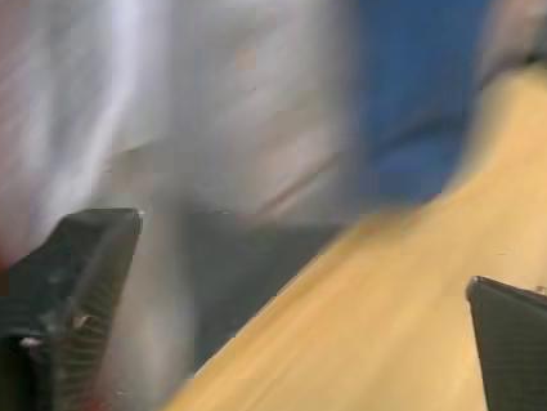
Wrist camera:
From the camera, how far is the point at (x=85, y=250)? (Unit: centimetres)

Estimated at 7 cm.

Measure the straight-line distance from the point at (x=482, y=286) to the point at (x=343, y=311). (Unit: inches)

Just about 7 in.

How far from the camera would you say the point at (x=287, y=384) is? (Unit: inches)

Maybe 9 in.

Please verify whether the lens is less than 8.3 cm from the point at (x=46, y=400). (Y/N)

Y

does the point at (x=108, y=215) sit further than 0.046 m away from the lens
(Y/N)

Y

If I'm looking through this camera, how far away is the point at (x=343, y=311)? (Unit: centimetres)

26 cm, roughly.

